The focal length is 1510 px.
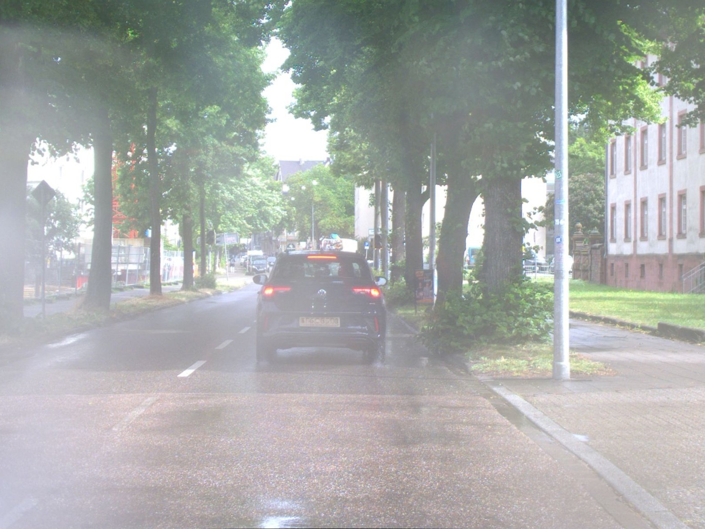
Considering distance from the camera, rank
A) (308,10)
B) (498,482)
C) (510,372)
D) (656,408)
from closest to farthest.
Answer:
(498,482) → (656,408) → (510,372) → (308,10)

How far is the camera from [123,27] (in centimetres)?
3637

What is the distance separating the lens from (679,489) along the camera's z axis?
30.5 feet

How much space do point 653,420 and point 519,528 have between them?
5.13 metres

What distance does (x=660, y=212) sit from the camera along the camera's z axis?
7140cm

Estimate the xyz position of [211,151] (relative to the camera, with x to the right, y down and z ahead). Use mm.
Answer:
(-5892, -4670, 62889)

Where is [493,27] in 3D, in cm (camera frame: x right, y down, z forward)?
(206, -345, 2213)

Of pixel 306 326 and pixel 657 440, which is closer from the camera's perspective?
pixel 657 440

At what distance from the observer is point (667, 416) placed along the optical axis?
519 inches

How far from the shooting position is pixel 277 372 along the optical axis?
19361mm

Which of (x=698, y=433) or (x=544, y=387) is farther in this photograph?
(x=544, y=387)

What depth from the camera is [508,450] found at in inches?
427

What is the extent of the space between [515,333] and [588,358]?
4.99ft

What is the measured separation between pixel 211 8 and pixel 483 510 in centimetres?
2830

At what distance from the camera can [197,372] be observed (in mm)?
18331

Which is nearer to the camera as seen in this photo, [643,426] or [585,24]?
[643,426]

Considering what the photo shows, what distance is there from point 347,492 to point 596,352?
12.8 meters

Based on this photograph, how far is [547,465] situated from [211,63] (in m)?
31.4

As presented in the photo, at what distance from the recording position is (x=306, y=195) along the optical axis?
19.8m

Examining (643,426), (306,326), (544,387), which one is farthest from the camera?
(306,326)

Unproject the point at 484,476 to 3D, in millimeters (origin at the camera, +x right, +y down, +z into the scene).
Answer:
(863, 1370, 9867)

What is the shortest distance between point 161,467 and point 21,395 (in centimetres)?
561

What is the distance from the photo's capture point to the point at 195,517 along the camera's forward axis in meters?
8.31
